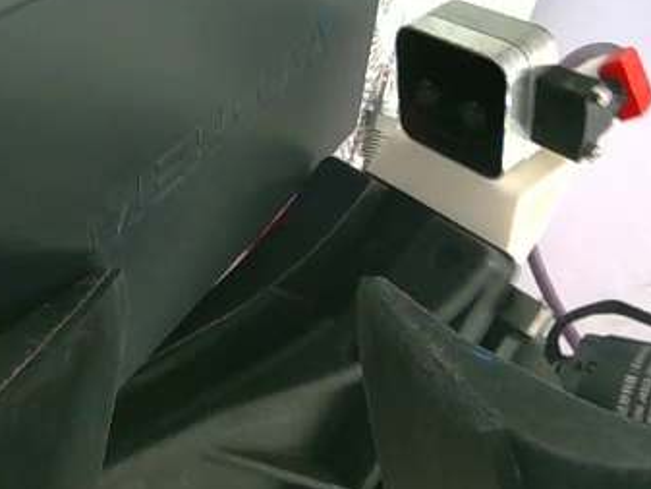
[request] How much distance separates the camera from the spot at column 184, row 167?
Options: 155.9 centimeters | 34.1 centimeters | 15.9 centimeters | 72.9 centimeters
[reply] 15.9 centimeters
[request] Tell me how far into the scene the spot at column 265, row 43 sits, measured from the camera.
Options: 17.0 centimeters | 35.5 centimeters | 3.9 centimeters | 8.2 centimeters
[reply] 17.0 centimeters
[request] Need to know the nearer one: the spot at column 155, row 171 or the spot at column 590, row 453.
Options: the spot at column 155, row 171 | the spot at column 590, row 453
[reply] the spot at column 590, row 453
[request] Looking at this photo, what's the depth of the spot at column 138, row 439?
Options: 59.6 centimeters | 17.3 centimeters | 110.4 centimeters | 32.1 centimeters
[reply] 17.3 centimeters
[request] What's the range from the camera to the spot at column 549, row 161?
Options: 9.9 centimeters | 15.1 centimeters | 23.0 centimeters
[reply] 23.0 centimeters
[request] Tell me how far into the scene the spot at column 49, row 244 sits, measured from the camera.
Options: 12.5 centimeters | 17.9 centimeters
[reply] 12.5 centimeters
